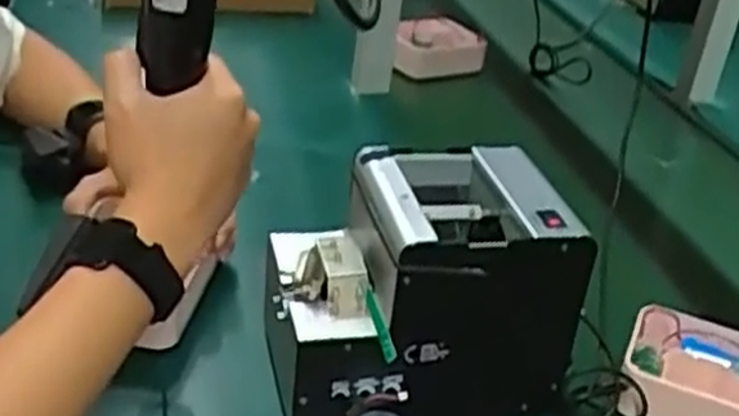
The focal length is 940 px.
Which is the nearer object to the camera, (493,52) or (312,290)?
(312,290)

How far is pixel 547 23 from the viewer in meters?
1.325

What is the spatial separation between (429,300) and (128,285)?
0.171 metres

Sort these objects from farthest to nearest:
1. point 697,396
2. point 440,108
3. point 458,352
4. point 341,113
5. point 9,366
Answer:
point 440,108
point 341,113
point 697,396
point 458,352
point 9,366

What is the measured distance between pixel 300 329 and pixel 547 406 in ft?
0.590

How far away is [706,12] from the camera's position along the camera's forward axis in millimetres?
1160

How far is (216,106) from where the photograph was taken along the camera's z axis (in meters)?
0.558

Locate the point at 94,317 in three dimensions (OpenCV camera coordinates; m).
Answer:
(-0.138, 0.055, 0.478)

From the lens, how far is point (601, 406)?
0.645 metres

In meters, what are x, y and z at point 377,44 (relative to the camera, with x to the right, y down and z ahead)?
(0.009, -0.184, 1.060)

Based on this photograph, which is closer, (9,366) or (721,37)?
(9,366)

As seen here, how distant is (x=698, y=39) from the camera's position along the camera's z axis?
117.4 centimetres

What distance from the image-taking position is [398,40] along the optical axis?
112.4 centimetres

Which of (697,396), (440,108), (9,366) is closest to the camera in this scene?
(9,366)

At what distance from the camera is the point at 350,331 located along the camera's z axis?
0.569 m

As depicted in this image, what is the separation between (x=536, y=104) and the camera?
4.219 ft

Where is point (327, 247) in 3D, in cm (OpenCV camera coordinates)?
(-2.7, 2.6, 60.7)

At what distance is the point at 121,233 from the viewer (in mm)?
525

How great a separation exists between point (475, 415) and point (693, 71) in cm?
74.4

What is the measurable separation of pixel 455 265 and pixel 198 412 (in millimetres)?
207

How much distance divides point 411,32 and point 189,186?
0.683m

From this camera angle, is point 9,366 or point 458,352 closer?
point 9,366

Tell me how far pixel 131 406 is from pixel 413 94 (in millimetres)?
665
